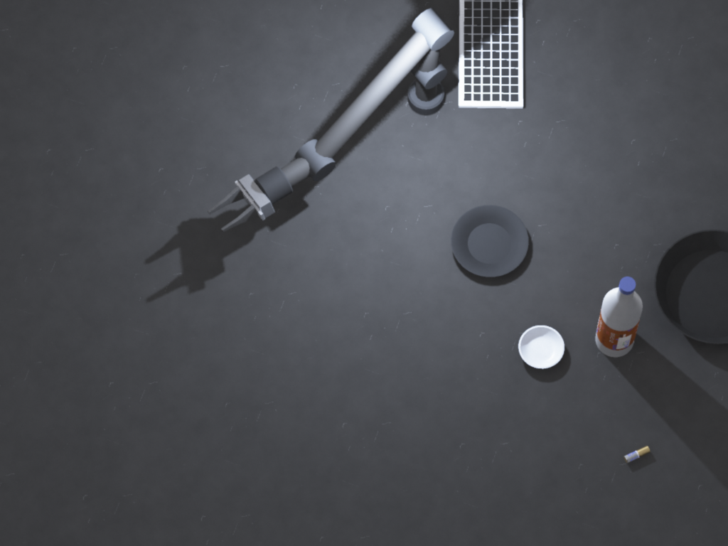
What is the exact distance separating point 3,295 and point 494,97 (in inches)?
41.96

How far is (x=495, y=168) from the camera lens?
527.8 cm

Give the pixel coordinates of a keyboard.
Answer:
(490,54)

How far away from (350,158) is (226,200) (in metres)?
0.303

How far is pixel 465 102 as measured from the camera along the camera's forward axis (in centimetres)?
531.6

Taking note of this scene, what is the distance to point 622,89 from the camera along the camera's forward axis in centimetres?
533.9

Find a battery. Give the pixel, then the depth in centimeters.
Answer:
[637, 454], 504.4 centimeters

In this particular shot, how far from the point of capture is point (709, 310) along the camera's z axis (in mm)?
5160

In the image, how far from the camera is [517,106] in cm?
531.8

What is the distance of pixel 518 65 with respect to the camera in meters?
5.346

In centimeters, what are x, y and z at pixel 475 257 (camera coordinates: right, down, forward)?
(22.1, -3.0, 520.5)

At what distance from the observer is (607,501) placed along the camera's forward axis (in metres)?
5.025

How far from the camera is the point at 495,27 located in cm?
537.4

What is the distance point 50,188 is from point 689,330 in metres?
1.306

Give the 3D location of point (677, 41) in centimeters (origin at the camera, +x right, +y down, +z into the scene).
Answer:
(64.2, -47.5, 537.7)

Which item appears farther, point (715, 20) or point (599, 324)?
point (715, 20)

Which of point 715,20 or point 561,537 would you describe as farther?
point 715,20

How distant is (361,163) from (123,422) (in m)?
0.717
